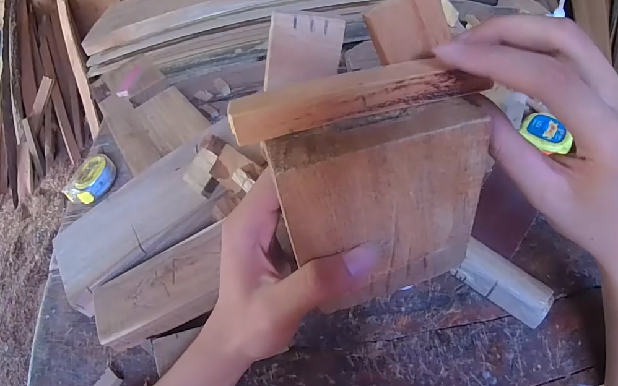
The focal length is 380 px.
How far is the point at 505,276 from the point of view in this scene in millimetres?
291

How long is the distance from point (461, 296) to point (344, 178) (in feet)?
0.730

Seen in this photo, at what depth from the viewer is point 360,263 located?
18.3 cm

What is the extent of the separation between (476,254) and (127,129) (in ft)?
1.473

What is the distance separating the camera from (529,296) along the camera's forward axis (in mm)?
277

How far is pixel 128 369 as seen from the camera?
310mm

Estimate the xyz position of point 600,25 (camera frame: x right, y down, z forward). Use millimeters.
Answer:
(1664, -973, 1564)

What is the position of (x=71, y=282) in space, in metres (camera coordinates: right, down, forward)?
(-0.244, 0.092, 0.328)

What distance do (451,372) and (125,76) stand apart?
62.2 centimetres

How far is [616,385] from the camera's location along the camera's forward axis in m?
0.205

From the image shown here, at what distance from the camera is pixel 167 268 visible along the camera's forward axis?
0.303 meters

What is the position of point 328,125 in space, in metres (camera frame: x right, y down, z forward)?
(0.008, -0.029, 0.165)

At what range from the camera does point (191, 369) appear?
21.9 centimetres

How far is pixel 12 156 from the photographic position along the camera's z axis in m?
1.636

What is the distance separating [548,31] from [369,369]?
275mm

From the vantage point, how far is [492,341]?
11.21 inches
